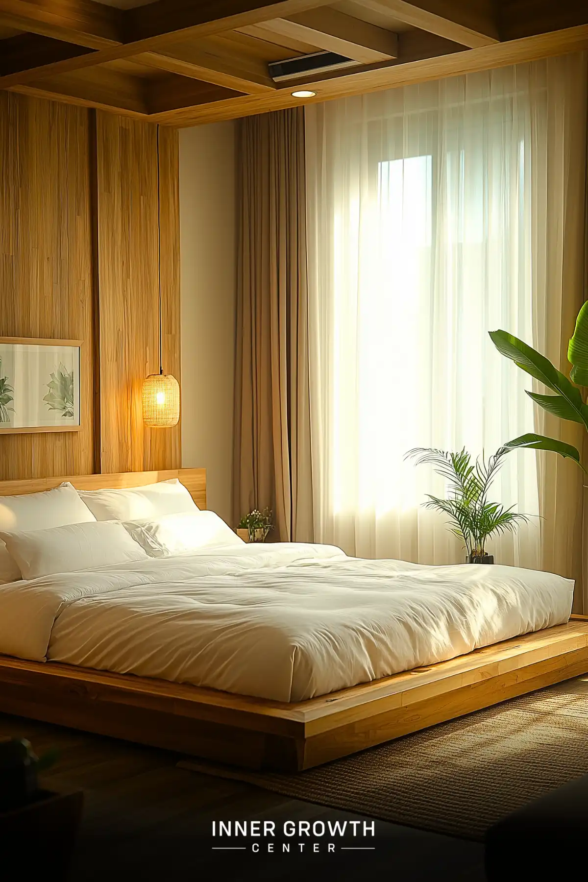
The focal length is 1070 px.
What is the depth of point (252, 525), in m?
6.51
